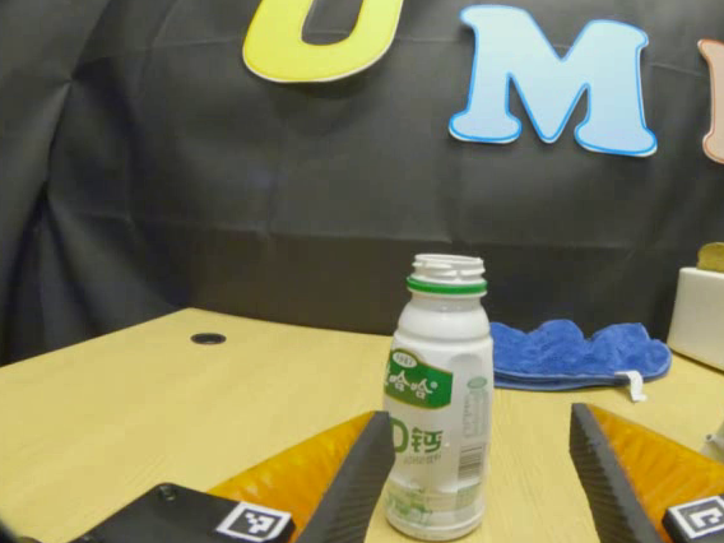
Q: Which is at a greater distance from the camera, the surface at (713, 281) or the surface at (450, 319)?
A: The surface at (713, 281)
Q: Distance of the surface at (470, 96) relative to the surface at (713, 281)? Use centimeters.
A: 54.8 centimeters
Q: Which sits in front relative to the camera, the surface at (213, 446) or the surface at (697, 12)?
A: The surface at (213, 446)
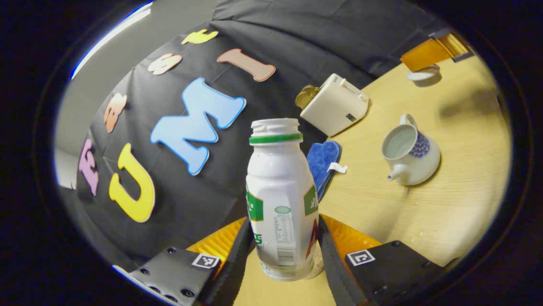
Q: Which is at a greater distance from the camera, the surface at (377, 167) or the surface at (212, 172)?
A: The surface at (212, 172)
Q: Distance of the surface at (209, 142) relative to the surface at (343, 180)? Use centimeters.
A: 49.4 centimeters
Q: Which sits in front relative to the camera, the surface at (197, 104) or the surface at (343, 180)?
A: The surface at (343, 180)
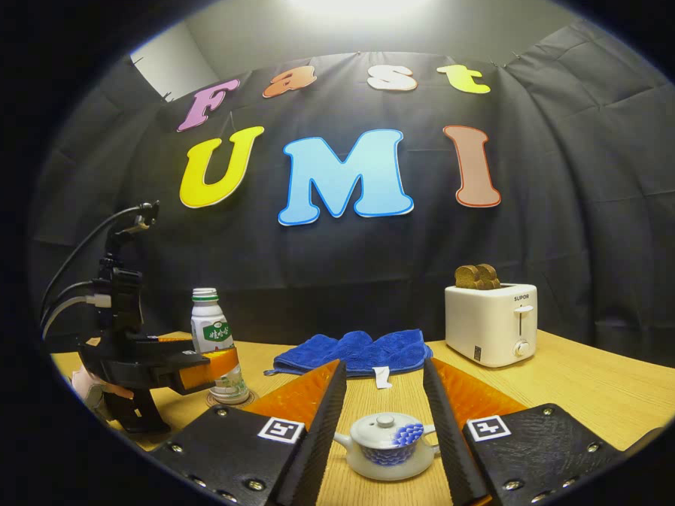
Q: Which is at a greater distance from the camera, the surface at (377, 384) or the surface at (327, 206)?
A: The surface at (327, 206)
Q: Distance of the surface at (377, 384) relative to the surface at (357, 84)? Use centimeters.
A: 112.0 centimeters
Q: Which sits in front relative to the camera, the surface at (501, 180) or the surface at (557, 279)?
A: The surface at (557, 279)
